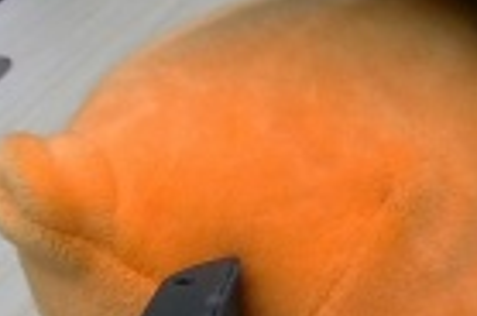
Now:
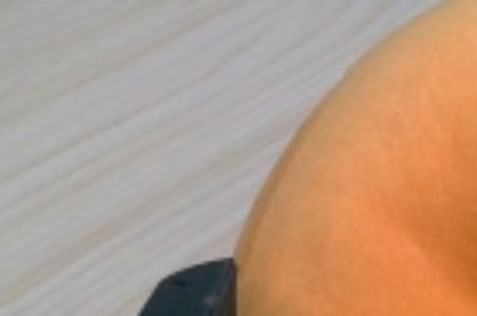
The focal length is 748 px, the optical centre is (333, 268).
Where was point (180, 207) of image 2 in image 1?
out of view
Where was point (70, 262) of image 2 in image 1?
out of view
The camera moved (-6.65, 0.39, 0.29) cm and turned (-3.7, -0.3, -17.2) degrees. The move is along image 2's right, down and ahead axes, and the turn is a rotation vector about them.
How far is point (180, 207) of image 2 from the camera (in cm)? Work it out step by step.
Match in image 1: out of view, so can't triangulate
Estimated depth ≈ 24.2 cm
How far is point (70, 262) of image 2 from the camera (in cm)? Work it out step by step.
Match in image 1: out of view, so can't triangulate
Estimated depth ≈ 22.8 cm
